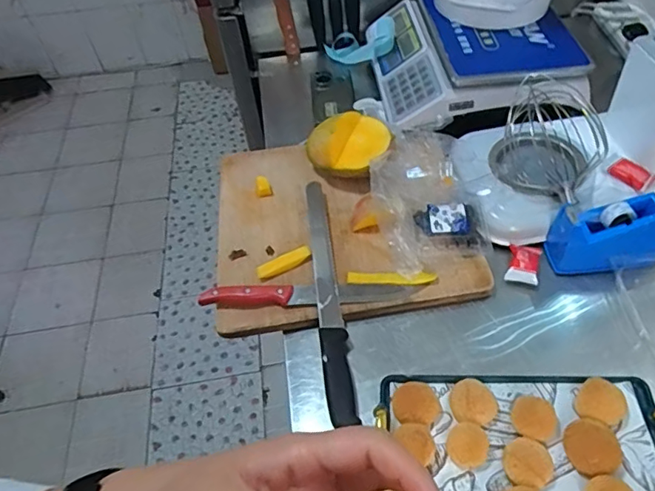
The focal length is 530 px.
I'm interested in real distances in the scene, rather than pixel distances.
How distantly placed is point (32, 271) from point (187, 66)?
3.567 ft

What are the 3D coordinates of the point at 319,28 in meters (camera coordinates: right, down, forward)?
(-0.016, -0.445, 1.092)

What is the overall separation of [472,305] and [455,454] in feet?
0.687

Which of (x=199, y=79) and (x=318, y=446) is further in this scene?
(x=199, y=79)

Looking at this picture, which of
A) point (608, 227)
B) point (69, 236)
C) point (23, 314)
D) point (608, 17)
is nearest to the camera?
point (608, 227)

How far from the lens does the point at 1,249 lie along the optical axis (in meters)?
1.747

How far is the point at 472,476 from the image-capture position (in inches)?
20.92

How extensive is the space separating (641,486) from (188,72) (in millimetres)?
2207

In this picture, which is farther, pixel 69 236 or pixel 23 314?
pixel 69 236

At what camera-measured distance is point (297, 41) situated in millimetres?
1074

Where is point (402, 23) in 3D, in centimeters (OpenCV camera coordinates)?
(13.6, -40.0, 94.8)

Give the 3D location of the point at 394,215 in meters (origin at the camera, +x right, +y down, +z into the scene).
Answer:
(0.087, -0.039, 0.690)

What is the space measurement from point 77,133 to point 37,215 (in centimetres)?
40.3

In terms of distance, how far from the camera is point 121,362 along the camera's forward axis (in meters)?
1.497

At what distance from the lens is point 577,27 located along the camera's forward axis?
3.660 ft

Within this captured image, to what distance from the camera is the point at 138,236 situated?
1.778 meters

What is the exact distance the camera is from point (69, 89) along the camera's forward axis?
86.55 inches

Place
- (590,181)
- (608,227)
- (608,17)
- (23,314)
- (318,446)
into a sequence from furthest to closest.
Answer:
(23,314) → (608,17) → (590,181) → (608,227) → (318,446)

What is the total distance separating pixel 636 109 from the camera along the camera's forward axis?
77.3 centimetres

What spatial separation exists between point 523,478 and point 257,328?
34.0 centimetres

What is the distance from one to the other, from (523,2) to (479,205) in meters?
0.376

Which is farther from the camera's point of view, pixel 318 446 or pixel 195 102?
pixel 195 102

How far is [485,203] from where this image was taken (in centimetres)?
72.0
